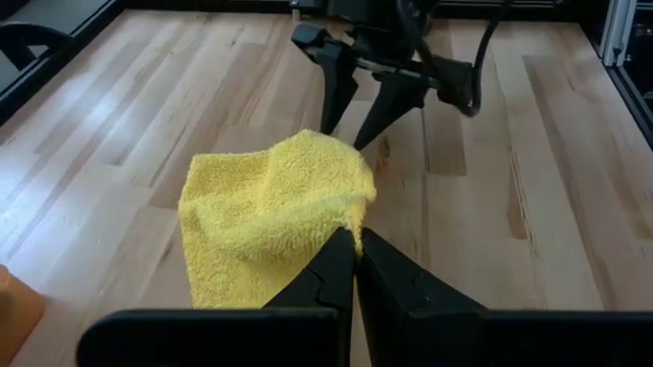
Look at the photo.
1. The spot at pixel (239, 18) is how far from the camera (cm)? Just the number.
54.1
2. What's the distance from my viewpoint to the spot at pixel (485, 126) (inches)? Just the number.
14.4
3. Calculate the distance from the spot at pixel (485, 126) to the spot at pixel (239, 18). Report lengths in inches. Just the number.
16.6
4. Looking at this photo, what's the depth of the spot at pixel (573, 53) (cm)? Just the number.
44.1
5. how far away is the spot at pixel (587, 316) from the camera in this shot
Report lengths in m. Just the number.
0.035
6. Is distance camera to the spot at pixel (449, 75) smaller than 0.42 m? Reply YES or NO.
YES
